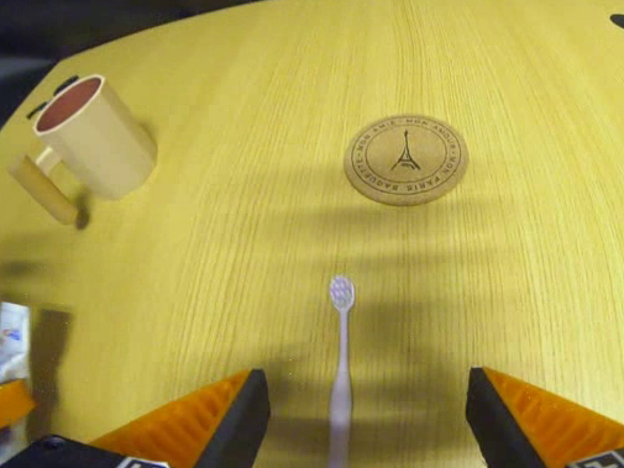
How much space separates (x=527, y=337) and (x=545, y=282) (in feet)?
0.132

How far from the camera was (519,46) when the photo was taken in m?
0.325

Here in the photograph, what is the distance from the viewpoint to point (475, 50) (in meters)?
0.336

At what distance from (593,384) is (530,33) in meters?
0.393

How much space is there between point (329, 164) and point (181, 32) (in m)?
0.435

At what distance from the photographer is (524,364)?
0.598 ft

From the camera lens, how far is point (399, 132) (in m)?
0.296

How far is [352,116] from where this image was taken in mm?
320

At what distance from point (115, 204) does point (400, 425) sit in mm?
307

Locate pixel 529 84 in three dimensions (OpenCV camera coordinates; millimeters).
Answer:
(193, -150, 293)

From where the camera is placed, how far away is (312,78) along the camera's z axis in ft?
1.205

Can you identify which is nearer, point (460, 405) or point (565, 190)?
point (460, 405)

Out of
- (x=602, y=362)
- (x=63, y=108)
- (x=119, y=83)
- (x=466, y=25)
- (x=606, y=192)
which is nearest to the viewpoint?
(x=602, y=362)

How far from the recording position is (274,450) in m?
0.192

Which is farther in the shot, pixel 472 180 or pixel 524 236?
pixel 472 180

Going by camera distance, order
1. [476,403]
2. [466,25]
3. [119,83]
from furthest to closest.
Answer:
[119,83] → [466,25] → [476,403]

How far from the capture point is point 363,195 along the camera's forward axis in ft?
0.896

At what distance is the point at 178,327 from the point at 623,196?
32.2 centimetres

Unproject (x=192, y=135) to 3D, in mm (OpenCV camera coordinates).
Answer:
(-117, -106, 361)

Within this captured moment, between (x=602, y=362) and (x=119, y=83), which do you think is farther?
(x=119, y=83)

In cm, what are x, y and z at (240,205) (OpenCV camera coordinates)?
(-5.4, -2.4, 29.5)

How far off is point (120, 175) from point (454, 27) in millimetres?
387

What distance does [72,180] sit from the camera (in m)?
0.373
